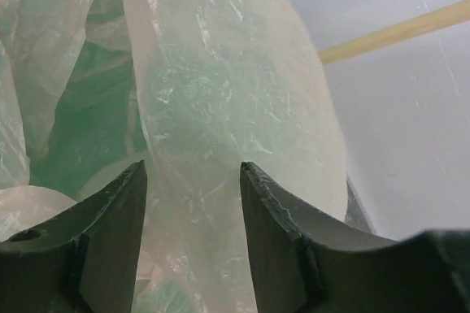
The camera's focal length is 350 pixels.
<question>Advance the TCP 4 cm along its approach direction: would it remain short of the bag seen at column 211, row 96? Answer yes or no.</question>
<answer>no</answer>
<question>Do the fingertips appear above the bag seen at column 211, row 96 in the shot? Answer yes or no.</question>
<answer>no</answer>
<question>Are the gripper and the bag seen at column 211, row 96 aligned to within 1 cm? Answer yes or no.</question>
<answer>no</answer>
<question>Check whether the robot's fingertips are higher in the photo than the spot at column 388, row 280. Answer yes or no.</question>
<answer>yes</answer>
